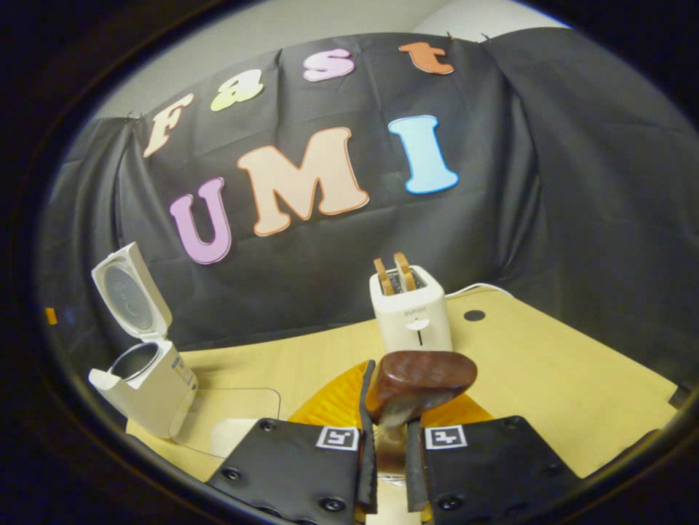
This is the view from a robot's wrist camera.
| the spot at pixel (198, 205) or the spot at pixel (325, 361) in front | The spot at pixel (325, 361). |
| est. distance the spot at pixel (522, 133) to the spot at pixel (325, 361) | 1070 millimeters. |
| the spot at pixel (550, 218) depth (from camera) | 605 millimeters. |
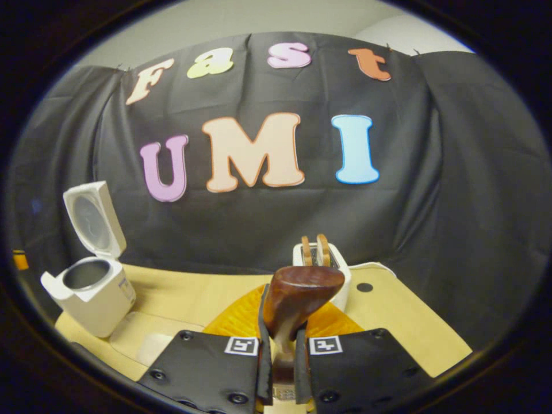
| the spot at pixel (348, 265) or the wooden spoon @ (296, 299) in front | The wooden spoon @ (296, 299). |
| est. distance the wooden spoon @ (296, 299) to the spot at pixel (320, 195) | 615 millimeters. |
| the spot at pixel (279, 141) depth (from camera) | 638 millimeters. |
